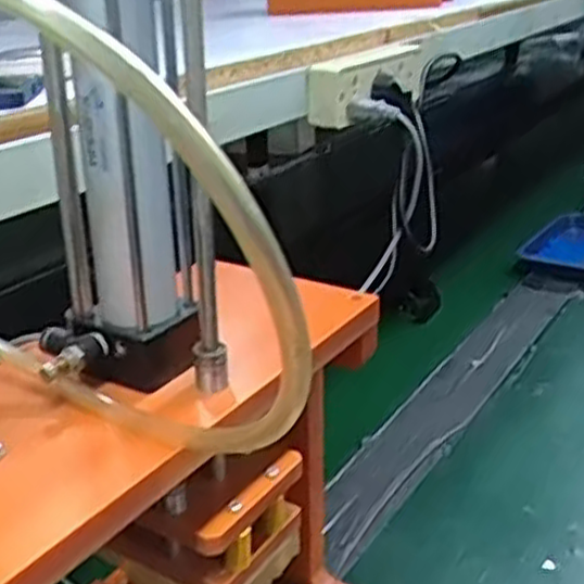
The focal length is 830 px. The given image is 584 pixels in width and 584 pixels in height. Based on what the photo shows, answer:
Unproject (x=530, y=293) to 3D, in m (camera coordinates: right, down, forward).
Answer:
(0.392, 0.003, 1.394)

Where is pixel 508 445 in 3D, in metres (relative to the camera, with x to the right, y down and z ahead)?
(0.246, 0.175, 0.964)

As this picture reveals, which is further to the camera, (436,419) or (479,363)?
(479,363)

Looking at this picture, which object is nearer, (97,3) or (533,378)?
(97,3)

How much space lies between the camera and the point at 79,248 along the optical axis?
1.237 ft

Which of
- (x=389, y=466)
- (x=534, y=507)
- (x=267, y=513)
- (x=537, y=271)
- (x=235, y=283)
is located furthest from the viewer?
(x=537, y=271)

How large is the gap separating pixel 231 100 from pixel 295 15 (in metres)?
0.37

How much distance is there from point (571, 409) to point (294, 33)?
593mm

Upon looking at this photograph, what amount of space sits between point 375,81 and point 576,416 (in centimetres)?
52.3

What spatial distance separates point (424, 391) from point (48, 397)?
2.616ft

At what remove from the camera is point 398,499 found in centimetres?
86.8

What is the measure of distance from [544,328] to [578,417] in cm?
30.1

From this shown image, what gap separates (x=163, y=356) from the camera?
37.5 centimetres

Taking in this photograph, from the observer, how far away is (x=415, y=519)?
0.84m

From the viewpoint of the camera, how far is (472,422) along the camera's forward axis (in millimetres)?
1021

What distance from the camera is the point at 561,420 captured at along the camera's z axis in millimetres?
1022

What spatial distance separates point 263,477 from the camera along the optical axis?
392mm

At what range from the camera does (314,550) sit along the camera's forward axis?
0.55m

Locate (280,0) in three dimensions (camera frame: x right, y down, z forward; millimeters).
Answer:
(-16, -396, 1131)

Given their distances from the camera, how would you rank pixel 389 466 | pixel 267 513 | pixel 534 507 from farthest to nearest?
pixel 389 466 > pixel 534 507 > pixel 267 513

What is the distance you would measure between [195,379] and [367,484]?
1.948 ft

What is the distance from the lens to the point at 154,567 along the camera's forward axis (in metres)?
0.39

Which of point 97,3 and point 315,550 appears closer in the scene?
point 97,3
